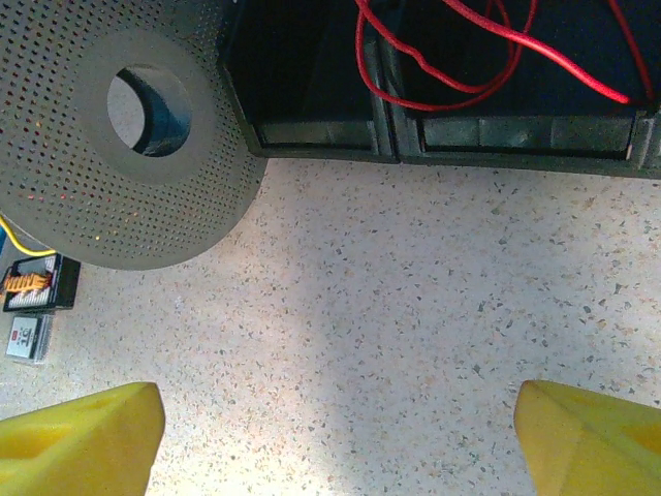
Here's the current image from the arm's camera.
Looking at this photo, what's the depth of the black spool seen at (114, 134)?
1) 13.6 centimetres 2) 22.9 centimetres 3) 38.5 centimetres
2
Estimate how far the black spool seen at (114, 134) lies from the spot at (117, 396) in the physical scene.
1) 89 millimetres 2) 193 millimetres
2
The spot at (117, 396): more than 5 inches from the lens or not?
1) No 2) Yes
1
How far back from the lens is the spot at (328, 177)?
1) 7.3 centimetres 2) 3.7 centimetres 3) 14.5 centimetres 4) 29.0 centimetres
4
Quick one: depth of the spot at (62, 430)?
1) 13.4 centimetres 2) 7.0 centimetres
2
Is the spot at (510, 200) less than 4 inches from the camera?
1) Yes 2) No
2
